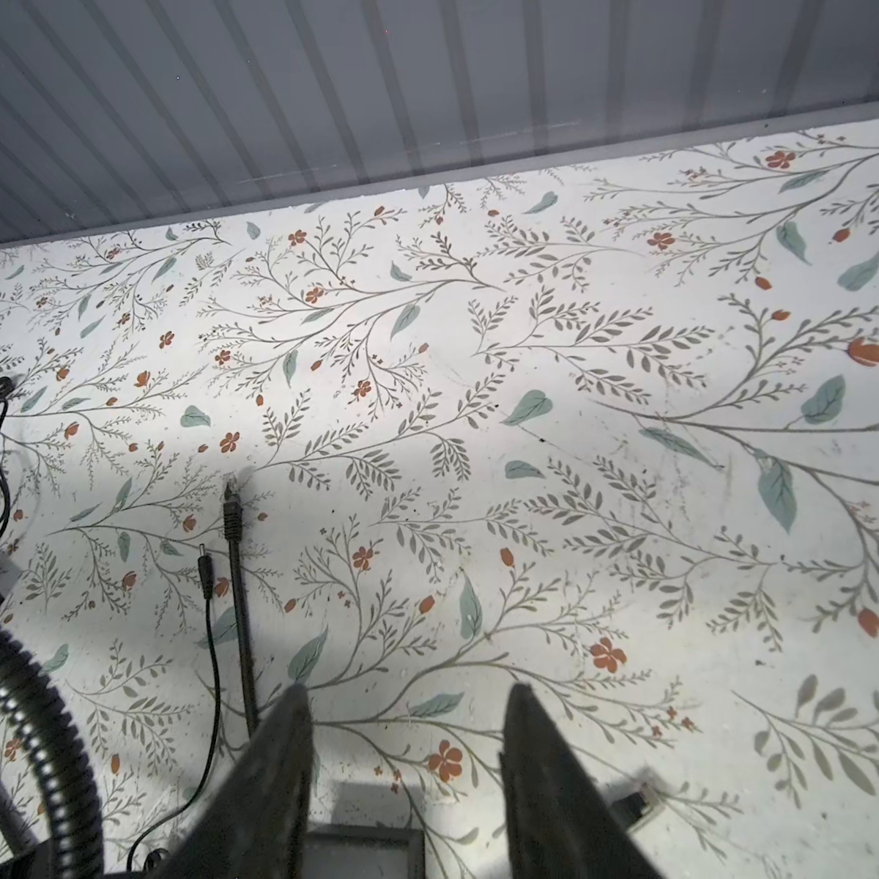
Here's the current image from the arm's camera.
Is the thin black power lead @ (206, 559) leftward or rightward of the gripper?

Left

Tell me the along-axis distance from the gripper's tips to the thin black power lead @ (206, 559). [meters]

0.191 meters

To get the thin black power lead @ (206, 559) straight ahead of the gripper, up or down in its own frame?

Down

